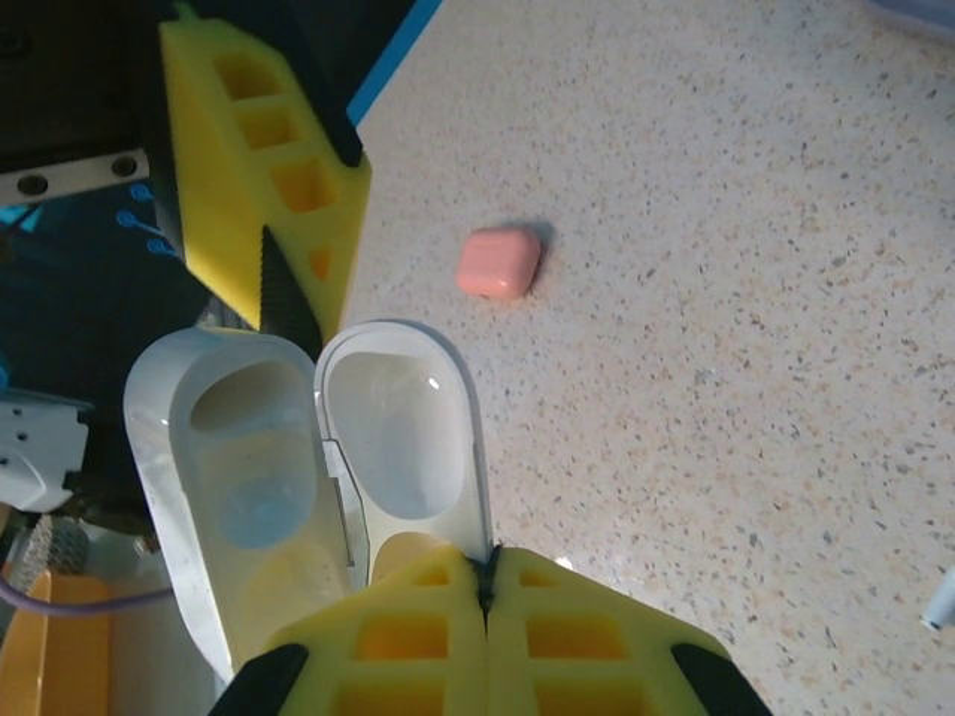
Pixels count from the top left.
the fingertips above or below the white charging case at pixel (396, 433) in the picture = below
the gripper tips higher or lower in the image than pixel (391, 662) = higher
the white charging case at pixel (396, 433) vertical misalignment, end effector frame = up: 2.6 centimeters
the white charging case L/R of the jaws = left
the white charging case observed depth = 8.4 centimeters
